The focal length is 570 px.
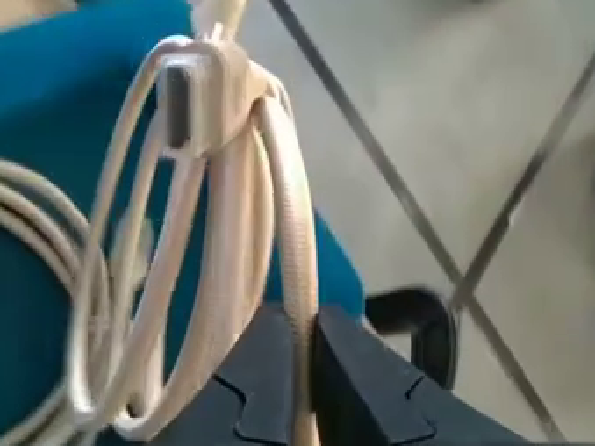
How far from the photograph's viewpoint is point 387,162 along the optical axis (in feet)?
6.128

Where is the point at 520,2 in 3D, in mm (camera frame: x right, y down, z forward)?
(1090, -1085, 2891)

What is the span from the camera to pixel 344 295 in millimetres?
284

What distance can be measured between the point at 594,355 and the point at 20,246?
261.7 centimetres

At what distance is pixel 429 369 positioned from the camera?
35.1cm

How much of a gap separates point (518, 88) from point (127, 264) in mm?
2690

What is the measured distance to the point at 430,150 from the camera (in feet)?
6.744

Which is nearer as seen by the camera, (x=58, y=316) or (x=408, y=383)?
(x=408, y=383)

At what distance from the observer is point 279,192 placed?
0.347 feet

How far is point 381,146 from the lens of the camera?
1871 mm

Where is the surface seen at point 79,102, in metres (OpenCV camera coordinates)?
(-0.106, -0.059, 0.270)

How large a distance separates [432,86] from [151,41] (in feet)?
6.739

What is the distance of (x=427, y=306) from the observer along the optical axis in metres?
0.367

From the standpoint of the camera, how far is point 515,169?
2.421 m

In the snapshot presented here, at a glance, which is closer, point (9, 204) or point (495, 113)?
point (9, 204)

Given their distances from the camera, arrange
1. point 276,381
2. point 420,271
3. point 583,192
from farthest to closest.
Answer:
point 583,192 > point 420,271 > point 276,381

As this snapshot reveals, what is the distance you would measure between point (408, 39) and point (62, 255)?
211.1cm
